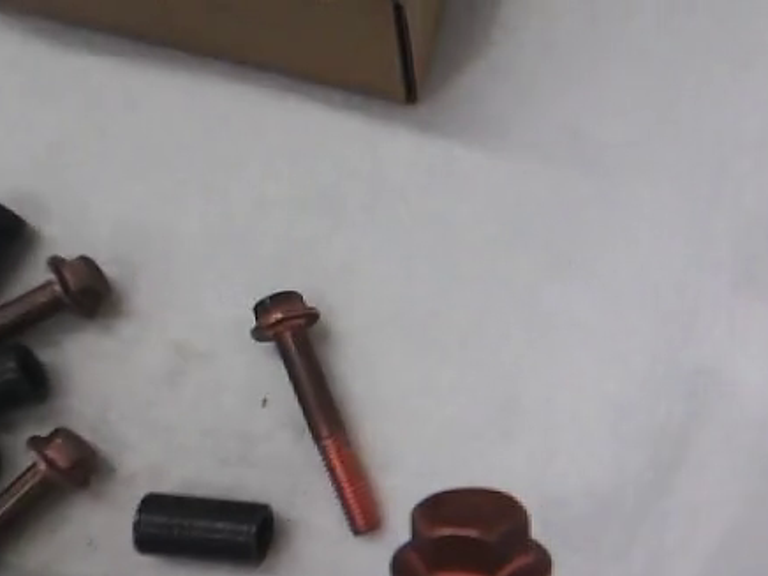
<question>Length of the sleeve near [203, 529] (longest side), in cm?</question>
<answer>approx. 3.6 centimeters</answer>
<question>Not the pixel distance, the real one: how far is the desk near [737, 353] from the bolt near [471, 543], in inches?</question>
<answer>approx. 6.6 inches</answer>
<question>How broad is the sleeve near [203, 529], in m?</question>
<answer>approx. 0.016 meters</answer>
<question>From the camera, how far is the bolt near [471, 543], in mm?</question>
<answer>approx. 99 millimeters</answer>
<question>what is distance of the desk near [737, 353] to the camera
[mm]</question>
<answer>approx. 246 millimeters</answer>
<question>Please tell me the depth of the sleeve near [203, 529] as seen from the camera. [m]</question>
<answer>approx. 0.225 meters</answer>
